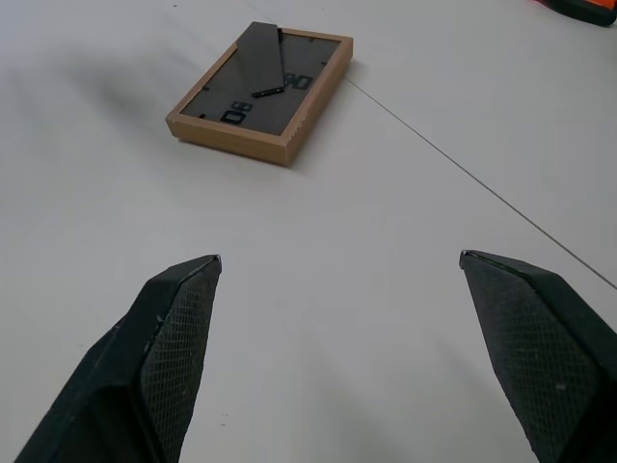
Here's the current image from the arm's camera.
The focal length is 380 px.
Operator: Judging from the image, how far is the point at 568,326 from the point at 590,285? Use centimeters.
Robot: around 18.3 cm
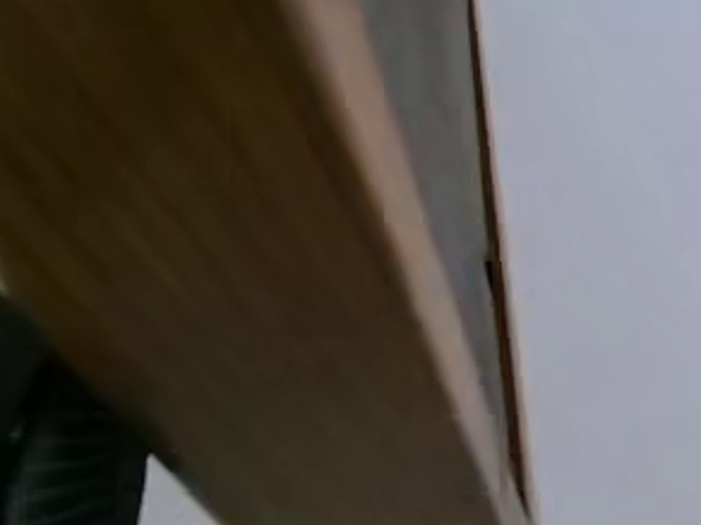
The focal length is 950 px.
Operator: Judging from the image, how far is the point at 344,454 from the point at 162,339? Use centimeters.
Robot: around 1.8 cm
